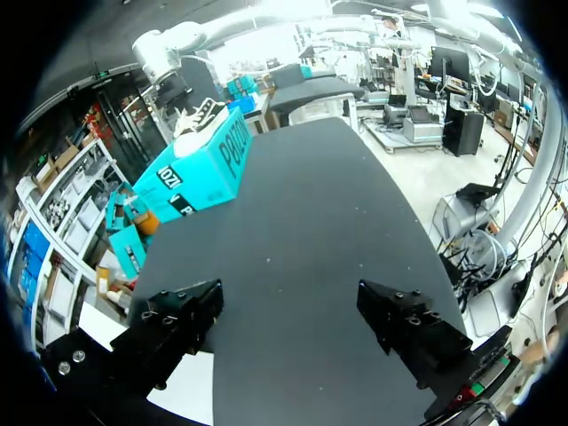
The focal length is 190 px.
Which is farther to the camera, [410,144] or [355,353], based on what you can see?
[410,144]

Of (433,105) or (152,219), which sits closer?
(152,219)

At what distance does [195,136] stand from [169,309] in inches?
18.72

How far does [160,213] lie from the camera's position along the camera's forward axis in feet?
1.520

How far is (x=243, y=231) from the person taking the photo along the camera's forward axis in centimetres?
37.9

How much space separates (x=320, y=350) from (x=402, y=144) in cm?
200.4

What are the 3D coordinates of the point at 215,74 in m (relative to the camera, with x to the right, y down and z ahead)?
(-0.734, -1.380, 1.267)

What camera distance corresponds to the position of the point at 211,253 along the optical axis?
36.1cm

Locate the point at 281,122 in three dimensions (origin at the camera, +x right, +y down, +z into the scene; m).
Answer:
(-0.080, -0.732, 1.276)

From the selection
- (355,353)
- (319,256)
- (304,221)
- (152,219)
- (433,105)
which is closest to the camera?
(355,353)

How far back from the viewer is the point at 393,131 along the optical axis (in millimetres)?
1768

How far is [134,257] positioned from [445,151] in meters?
3.247

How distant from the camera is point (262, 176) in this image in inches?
19.70

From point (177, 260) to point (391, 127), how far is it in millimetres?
2425

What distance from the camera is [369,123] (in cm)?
202.2

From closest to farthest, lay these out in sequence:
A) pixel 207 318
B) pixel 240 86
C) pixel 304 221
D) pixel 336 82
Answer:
1. pixel 207 318
2. pixel 304 221
3. pixel 336 82
4. pixel 240 86

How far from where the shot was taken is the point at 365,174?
1.315ft

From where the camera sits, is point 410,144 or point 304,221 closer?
point 304,221

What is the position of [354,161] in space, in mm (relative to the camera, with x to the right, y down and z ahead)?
(159, -151, 445)

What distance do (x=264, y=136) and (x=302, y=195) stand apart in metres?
0.444

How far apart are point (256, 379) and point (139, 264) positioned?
1.571m

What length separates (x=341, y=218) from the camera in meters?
0.336

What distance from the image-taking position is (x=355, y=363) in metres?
0.176
